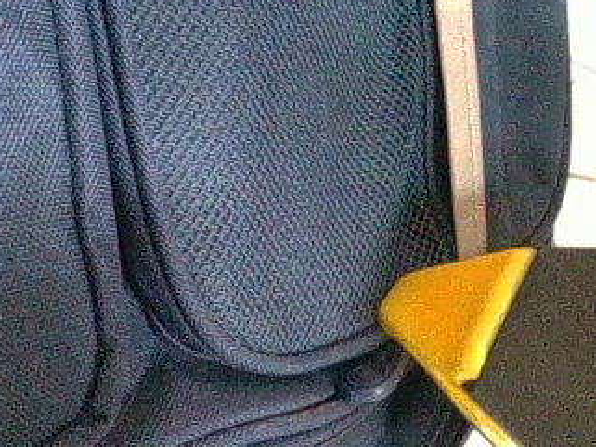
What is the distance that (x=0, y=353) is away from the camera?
0.11 meters

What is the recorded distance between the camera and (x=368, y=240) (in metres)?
0.18

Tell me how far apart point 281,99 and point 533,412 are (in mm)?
83

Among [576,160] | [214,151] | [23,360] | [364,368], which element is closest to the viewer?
[23,360]

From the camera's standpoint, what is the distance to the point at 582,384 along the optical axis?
0.493ft

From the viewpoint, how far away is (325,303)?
0.540 ft

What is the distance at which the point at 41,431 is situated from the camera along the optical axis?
11.6 centimetres

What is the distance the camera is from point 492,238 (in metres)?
0.20

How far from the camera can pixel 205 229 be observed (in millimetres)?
140

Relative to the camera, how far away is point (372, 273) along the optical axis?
17.8cm

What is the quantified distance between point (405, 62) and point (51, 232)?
0.11 m

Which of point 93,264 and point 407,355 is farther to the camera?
point 407,355

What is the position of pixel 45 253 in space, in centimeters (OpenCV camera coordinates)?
(-4.3, 0.5, 12.1)

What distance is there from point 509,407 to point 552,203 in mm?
94

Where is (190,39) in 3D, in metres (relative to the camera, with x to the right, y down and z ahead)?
(-0.021, -0.035, 0.142)

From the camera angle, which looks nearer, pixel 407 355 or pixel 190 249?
pixel 190 249

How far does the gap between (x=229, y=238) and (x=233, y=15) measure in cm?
4.5

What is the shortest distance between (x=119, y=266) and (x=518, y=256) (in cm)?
8.8

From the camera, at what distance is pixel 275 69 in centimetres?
15.9

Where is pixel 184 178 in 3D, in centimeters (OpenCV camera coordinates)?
(-2.1, -0.8, 13.8)

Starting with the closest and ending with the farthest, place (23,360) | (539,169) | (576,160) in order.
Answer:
(23,360)
(539,169)
(576,160)

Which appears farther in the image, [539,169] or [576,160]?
[576,160]

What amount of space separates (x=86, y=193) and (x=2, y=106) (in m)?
0.02
